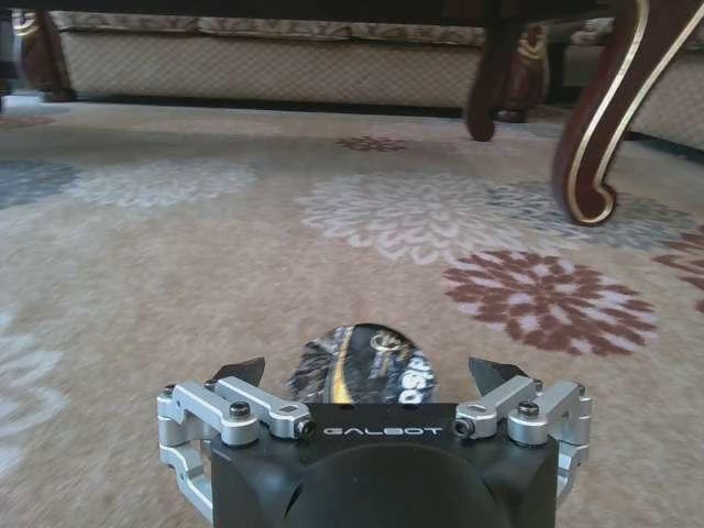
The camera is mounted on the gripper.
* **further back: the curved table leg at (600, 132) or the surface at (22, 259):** curved table leg at (600, 132)
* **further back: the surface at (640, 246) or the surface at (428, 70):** surface at (428, 70)
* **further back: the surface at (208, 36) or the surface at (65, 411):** surface at (208, 36)
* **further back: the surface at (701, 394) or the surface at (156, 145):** surface at (156, 145)
